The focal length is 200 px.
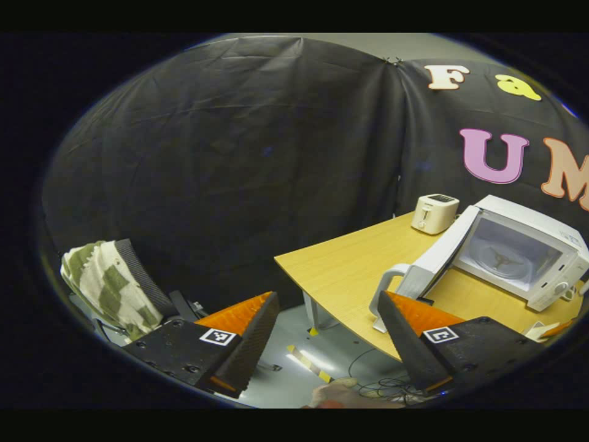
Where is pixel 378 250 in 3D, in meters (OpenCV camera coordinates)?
(0.256, 0.104, 0.552)

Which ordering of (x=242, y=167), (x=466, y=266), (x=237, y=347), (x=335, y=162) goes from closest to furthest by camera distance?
(x=237, y=347) → (x=466, y=266) → (x=242, y=167) → (x=335, y=162)

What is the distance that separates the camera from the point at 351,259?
52.7cm

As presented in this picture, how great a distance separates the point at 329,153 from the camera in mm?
680

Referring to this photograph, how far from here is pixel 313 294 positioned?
1.360ft

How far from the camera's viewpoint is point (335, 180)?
73.9 cm

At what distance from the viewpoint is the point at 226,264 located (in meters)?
0.719

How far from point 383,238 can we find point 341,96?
0.627 m

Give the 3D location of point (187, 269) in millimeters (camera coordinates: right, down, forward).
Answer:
(-421, 205, 656)

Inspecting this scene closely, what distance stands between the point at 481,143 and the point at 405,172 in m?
0.422

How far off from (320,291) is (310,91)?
0.706m

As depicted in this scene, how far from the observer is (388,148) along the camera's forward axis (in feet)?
2.479

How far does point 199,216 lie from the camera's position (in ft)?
1.968

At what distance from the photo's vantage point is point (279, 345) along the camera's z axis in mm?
795

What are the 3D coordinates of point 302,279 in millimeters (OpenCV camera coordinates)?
(16, 164, 471)

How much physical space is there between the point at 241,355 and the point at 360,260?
500 millimetres

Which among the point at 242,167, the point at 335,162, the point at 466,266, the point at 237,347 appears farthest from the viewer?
the point at 335,162

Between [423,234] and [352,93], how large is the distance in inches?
27.22

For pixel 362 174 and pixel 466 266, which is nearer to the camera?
pixel 466 266

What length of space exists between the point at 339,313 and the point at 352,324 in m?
0.041

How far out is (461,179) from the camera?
22.84 inches

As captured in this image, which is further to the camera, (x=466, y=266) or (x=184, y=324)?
(x=466, y=266)

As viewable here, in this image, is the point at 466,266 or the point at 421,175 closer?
the point at 466,266
